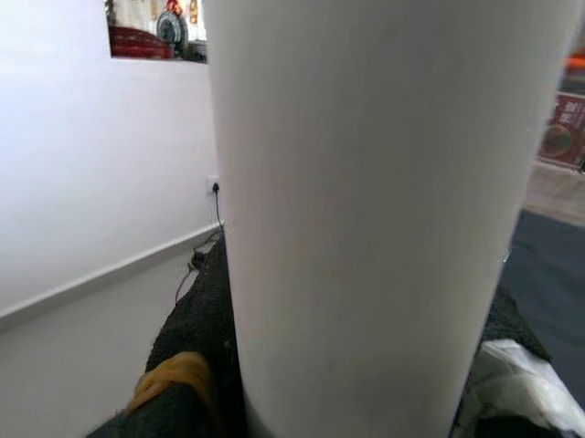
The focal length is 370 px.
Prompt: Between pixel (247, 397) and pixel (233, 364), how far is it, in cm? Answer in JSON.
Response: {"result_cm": 0.6}

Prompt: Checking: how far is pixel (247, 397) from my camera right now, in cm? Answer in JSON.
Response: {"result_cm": 6.7}

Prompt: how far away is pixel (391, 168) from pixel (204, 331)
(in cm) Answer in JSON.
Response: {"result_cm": 4.4}

